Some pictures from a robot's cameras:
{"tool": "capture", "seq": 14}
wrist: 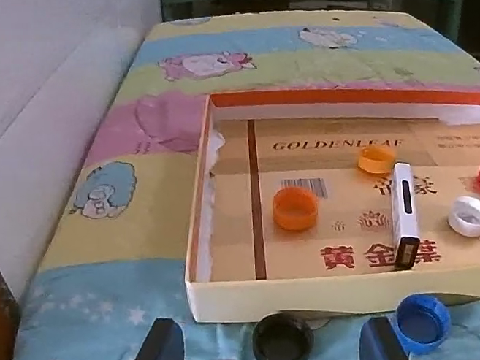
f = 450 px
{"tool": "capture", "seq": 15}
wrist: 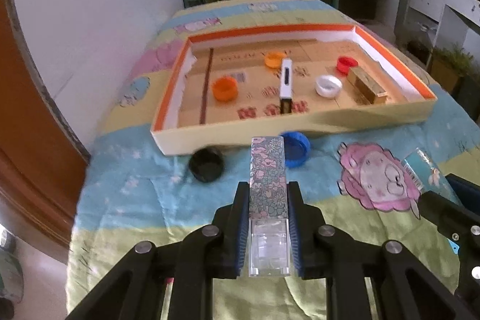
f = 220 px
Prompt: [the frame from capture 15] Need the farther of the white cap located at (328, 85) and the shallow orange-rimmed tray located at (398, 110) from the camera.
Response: white cap

